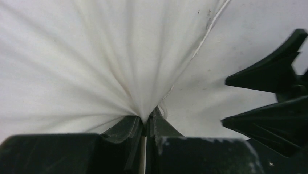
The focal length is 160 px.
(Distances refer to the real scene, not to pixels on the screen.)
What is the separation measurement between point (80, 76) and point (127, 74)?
0.10 meters

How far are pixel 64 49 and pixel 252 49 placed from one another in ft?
1.43

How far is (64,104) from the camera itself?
34.8 cm

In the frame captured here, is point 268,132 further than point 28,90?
No

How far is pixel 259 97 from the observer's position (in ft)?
1.26

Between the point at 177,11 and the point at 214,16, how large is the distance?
9.1cm

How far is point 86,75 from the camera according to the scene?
34.1 centimetres

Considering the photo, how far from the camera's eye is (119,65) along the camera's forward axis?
33.8 cm

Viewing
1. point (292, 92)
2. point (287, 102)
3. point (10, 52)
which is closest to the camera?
point (287, 102)

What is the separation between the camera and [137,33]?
34.3 cm

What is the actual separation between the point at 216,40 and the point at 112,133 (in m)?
0.36

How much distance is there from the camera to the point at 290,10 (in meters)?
0.38

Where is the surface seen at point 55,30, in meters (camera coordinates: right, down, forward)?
(-0.211, -0.128, 0.337)

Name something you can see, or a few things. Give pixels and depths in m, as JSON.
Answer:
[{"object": "pillow", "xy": [91, 54], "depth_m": 0.338}]

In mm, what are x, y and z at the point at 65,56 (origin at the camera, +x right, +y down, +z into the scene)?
(-191, -71, 340)

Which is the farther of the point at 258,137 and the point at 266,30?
the point at 266,30

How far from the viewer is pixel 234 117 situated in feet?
0.65

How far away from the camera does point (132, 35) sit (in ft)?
1.12
